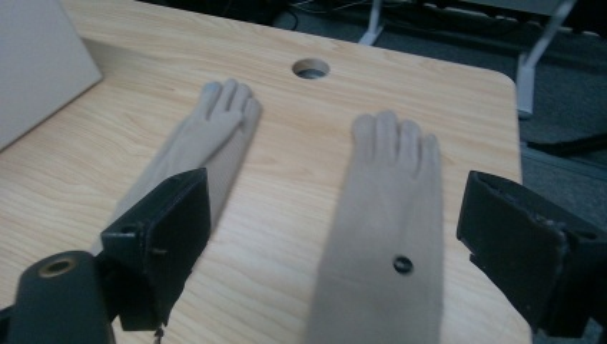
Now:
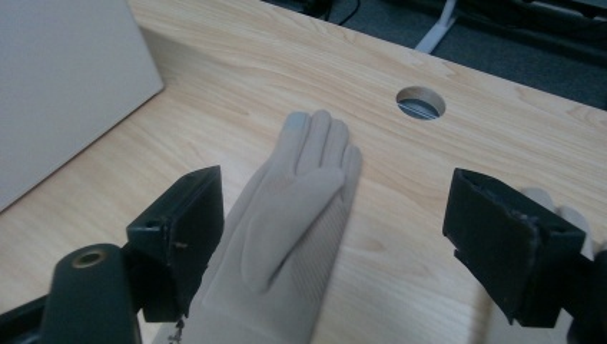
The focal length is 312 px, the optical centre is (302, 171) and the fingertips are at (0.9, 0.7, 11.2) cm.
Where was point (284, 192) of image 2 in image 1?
[197, 131]
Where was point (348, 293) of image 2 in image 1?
[248, 191]
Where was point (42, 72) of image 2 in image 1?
out of view
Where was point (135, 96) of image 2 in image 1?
[77, 84]
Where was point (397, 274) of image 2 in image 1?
[285, 176]
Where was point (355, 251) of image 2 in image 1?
[254, 166]
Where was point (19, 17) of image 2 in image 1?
out of view
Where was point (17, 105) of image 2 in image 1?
out of view
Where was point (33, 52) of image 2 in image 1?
out of view
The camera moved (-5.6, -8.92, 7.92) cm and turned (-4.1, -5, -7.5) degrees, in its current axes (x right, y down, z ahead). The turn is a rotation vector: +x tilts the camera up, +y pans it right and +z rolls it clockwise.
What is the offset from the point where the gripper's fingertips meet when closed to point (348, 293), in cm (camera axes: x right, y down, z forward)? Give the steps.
Same point in image 1: (248, 191)
Lens distortion: small
Without the rotation = (248, 191) rotated by (4.1, 5, 7.5) degrees = (275, 163)
Shift in y = 163 - 293 = -130 px
Pixels from centre = 163 - 171 = -8 px
Depth = (focal length * move down - pixels from centre * move ahead) / shift = (312 * (-8.92) - (-8) * 7.92) / (-130) = (-2783.04 - (-63.36)) / (-130) = -2719.68 / (-130) = 20.9 cm
Right of the camera = (x - centre x) * depth / focal length = (348 - 302) * 20.9 / 312 = 3.1 cm
Down from the camera = (y - centre y) * depth / focal length = (293 - 171) * 20.9 / 312 = 8.2 cm
Offset = (right, down, depth) - fingertips = (3.1, 8.2, 20.9) - (0.9, 0.7, 11.2) = (2.2, 7.5, 9.7) cm
Would the fingertips close on that exact spot? no
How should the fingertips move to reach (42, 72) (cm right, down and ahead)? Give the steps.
Same point in image 1: out of view, so can't triangulate
Estimated depth ~ 22.0 cm
Right of the camera ~ -18.6 cm
Down from the camera ~ -7.1 cm
Offset = (right, down, depth) - fingertips = (-18.6, -7.1, 22.0) - (0.9, 0.7, 11.2) = (-19.5, -7.8, 10.8) cm
Would the fingertips close on that exact spot? no
